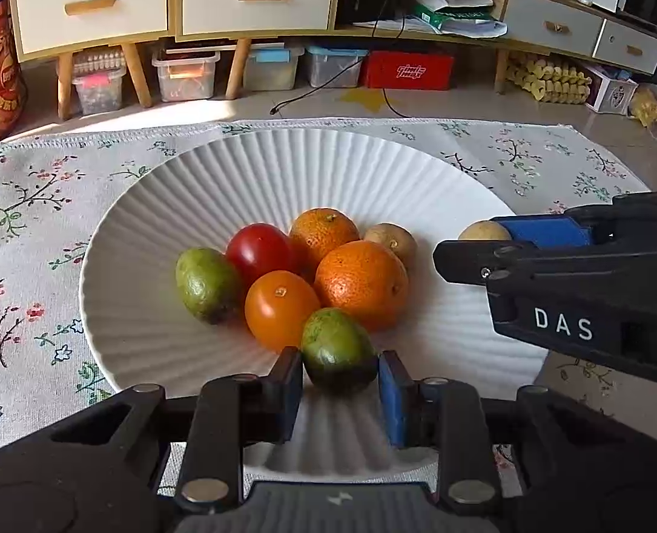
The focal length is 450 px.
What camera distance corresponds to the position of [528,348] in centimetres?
16.3

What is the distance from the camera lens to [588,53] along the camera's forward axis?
128.0 centimetres

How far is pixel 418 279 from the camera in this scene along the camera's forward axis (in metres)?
0.22

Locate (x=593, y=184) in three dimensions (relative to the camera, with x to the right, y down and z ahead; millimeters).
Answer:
(247, -76, 365)

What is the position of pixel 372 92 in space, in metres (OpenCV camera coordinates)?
(0.123, -0.490, 1.203)

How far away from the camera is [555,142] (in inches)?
16.53

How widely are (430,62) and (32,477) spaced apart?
135.9 centimetres

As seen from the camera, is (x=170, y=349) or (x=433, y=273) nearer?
(x=170, y=349)

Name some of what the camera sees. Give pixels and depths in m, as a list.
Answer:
- white ribbed plate [208, 181]: 0.236 m
- green mango [340, 351]: 0.146 m

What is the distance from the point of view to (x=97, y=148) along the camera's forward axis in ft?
0.95

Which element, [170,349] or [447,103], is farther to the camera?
[447,103]

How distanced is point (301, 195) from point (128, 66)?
952 mm

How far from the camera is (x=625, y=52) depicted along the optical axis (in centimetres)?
130.6

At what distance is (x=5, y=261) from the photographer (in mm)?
211

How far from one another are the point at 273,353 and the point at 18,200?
204 millimetres

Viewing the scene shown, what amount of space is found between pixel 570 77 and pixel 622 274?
161.7 centimetres

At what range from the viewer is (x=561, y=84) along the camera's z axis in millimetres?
1353

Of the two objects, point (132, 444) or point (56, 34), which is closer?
point (132, 444)
